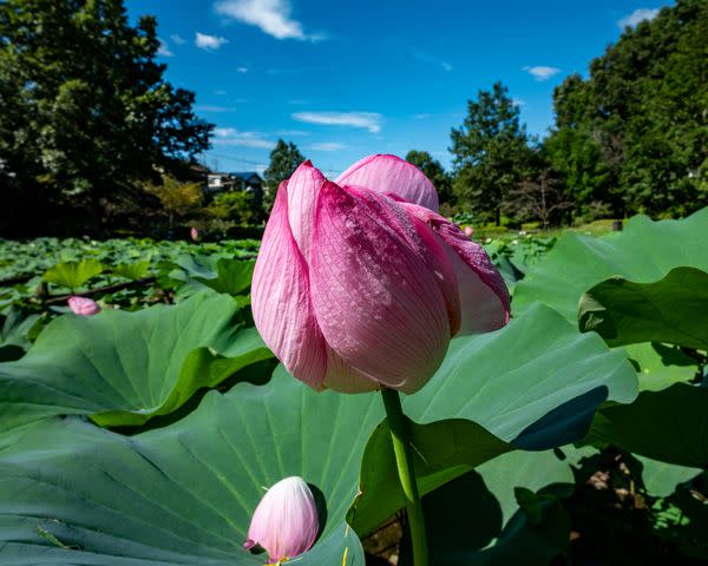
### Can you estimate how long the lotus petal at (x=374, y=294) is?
10.7 centimetres.

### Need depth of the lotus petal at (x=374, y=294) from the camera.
27.8 centimetres.

